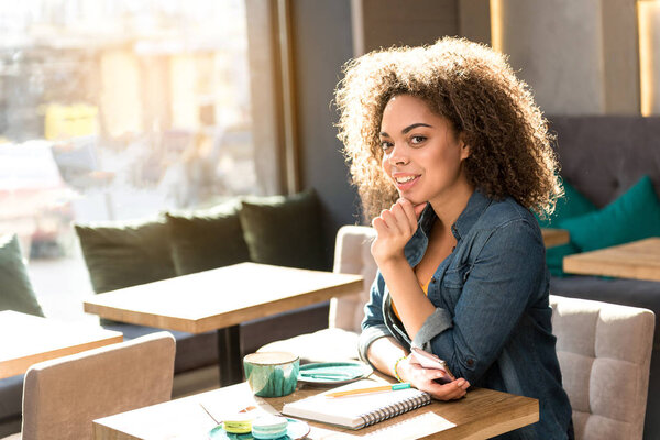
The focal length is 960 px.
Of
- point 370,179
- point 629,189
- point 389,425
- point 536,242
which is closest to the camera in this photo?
point 389,425

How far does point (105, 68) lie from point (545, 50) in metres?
2.34

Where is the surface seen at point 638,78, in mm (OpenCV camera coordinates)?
(1591, -729, 4945)

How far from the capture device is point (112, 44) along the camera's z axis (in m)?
4.56

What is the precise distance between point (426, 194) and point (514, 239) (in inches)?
8.8

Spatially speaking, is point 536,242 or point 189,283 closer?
point 536,242

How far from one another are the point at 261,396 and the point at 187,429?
20 cm

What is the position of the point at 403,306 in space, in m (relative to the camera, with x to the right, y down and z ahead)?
(0.14, 0.16, 1.83)

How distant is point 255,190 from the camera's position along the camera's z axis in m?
5.15

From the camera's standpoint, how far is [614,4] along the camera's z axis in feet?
16.0

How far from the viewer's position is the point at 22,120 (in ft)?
14.0

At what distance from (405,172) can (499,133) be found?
0.67 feet

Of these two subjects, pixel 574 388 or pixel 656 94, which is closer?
pixel 574 388

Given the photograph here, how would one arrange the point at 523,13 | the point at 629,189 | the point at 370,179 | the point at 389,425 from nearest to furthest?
the point at 389,425
the point at 370,179
the point at 629,189
the point at 523,13

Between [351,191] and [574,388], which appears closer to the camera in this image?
[574,388]

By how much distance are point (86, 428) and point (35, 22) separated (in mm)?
2809

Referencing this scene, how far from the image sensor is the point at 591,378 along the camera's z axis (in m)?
2.04

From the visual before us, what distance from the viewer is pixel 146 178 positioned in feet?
15.4

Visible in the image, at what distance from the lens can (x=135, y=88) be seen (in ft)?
15.2

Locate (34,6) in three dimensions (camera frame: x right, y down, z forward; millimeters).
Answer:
(-1322, -958, 4293)

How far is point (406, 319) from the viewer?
5.98 ft

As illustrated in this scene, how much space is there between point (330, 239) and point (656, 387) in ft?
7.38

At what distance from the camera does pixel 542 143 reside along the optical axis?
80.4 inches
